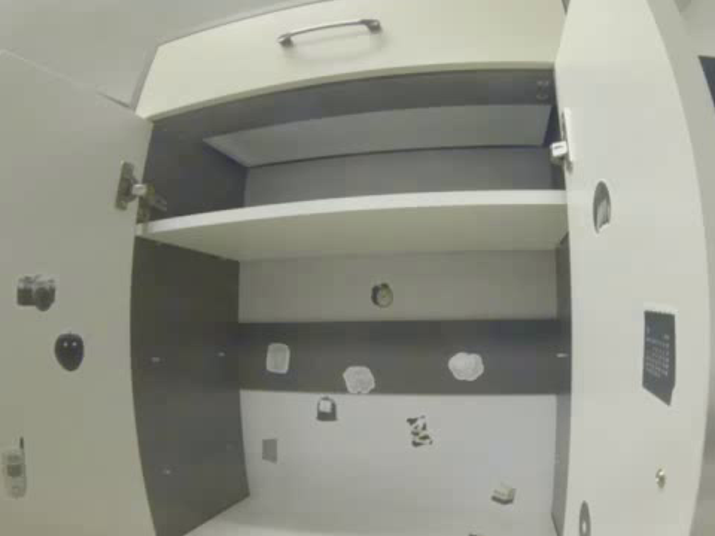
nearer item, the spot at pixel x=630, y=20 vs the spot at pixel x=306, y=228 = spot at pixel x=630, y=20
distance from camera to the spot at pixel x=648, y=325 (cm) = 19
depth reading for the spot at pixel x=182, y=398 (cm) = 64
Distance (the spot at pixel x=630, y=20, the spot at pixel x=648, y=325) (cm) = 18
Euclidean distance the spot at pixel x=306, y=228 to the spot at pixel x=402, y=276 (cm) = 24
